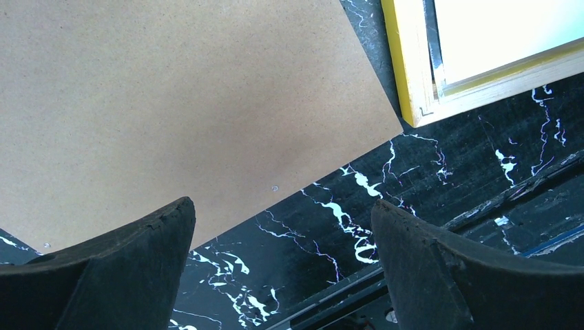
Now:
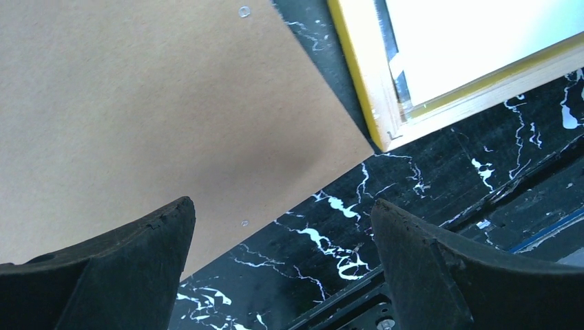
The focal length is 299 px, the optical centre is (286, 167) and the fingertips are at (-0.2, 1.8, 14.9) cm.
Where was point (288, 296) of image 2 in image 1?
[303, 273]
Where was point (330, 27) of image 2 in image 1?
[376, 6]
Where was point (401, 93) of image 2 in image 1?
[436, 71]
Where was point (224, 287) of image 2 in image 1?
[244, 255]
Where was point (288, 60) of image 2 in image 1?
[336, 32]
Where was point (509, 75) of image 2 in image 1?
[539, 63]
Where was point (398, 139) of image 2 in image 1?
[428, 115]
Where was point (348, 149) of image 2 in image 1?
[379, 125]
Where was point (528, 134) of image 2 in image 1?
[553, 130]
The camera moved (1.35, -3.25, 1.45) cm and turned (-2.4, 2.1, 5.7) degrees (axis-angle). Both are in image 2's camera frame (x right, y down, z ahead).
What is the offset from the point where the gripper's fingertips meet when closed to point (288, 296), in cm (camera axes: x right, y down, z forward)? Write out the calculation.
Match in image 1: (303, 273)
Lens distortion: small
Corrected for the turn = (303, 273) rotated by (2.4, -2.1, -5.7) degrees = (302, 257)
Parallax in y = 257 - 296 = -39 px
Pixels from centre = 257 - 167 = 90 px
Depth = (focal length · move down - pixels from centre · move ahead) / parallax = (299 · (-3.25) - 90 · 1.45) / (-39) = (-971.75 - 130.5) / (-39) = -1102.25 / (-39) = 28.3 cm
Right of the camera = (x - centre x) · depth / focal length = (288 - 286) · 28.3 / 299 = 0.2 cm
Down from the camera = (y - centre y) · depth / focal length = (296 - 167) · 28.3 / 299 = 12.2 cm
Offset = (right, down, depth) - fingertips = (0.2, 12.2, 28.3) - (-0.2, 1.8, 14.9) = (0.4, 10.4, 13.4) cm
Between the fingers? no
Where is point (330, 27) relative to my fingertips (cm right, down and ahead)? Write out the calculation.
Match in image 1: (376, 6)
Lens distortion: small
Corrected for the turn = (376, 6) rotated by (2.4, -2.1, -5.7) degrees = (349, -17)
Parallax in y = -17 - 27 = -44 px
Pixels from centre = -17 - 167 = -184 px
Depth = (focal length · move down - pixels from centre · move ahead) / parallax = (299 · (-3.25) - (-184) · 1.45) / (-44) = (-971.75 - (-266.8)) / (-44) = -704.95 / (-44) = 16.0 cm
Right of the camera = (x - centre x) · depth / focal length = (330 - 286) · 16.0 / 299 = 2.4 cm
Down from the camera = (y - centre y) · depth / focal length = (27 - 167) · 16.0 / 299 = -7.5 cm
Offset = (right, down, depth) - fingertips = (2.4, -7.5, 16.0) - (-0.2, 1.8, 14.9) = (2.6, -9.3, 1.1) cm
Between the fingers? no
